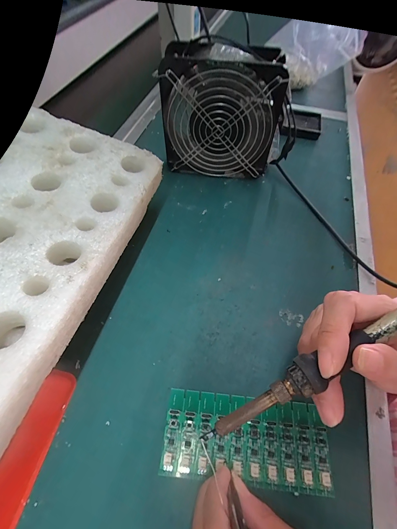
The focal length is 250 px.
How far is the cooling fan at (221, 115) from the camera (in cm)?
35.0
